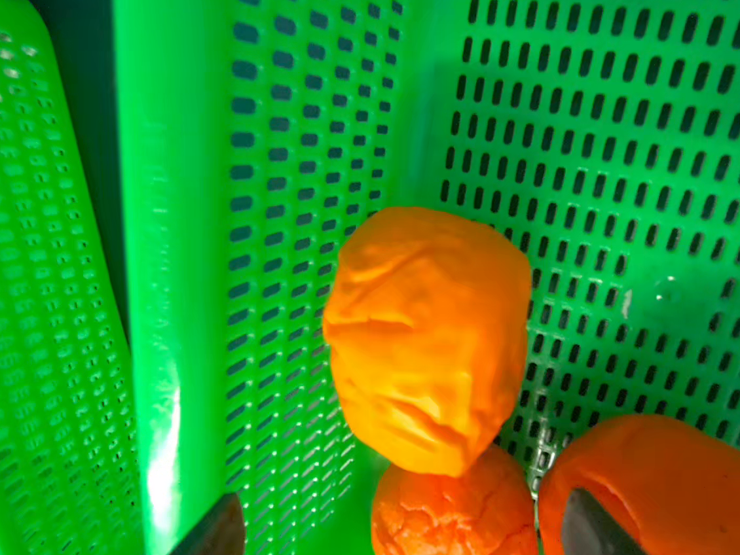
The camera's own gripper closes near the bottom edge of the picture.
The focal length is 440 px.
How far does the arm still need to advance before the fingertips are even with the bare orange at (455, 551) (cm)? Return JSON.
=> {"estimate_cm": 2.6}
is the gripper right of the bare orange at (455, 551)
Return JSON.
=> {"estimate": false}
